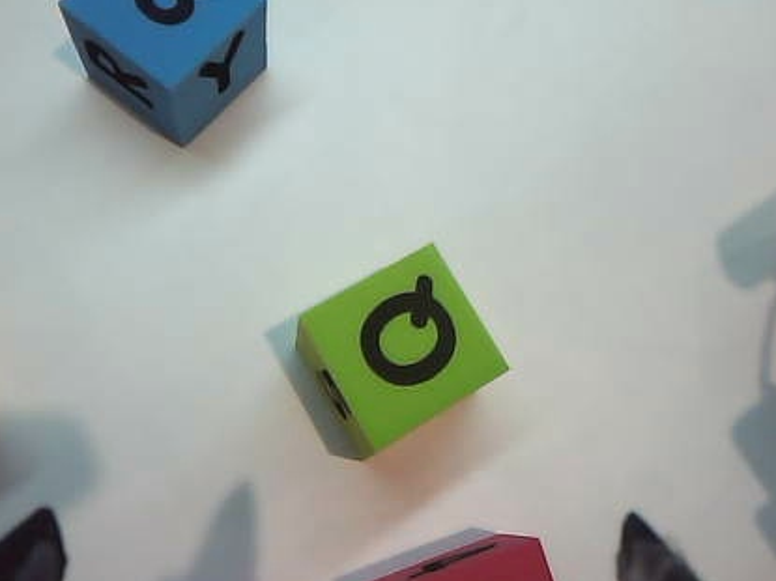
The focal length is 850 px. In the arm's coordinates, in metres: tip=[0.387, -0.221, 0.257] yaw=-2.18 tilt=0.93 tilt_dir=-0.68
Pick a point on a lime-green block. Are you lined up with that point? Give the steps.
Lime-green block: at (397, 346)
Going straight down, the gripper lands at: (318, 571)
Error right in the image ≈ 0.019 m
Error up in the image ≈ 0.066 m
Image right, in the arm's axes = (cos(yaw), sin(yaw)) = (cos(-2.18), sin(-2.18)) = (-0.572, -0.820)
Image up, in the arm's axes = (-sin(yaw), cos(yaw)) = (0.820, -0.572)
Move = error right × image right + error up × image up = 0.019 × (-0.572, -0.820) + 0.066 × (0.820, -0.572) = (0.043, -0.053) m
New position = tip + move = (0.387, -0.221) + (0.043, -0.053) = (0.430, -0.274) m
Distance to move = √(0.043² + (-0.053)²) = 0.068 m
Lined up (within 0.02 m)? 0.068 ≥ 0.02, so no
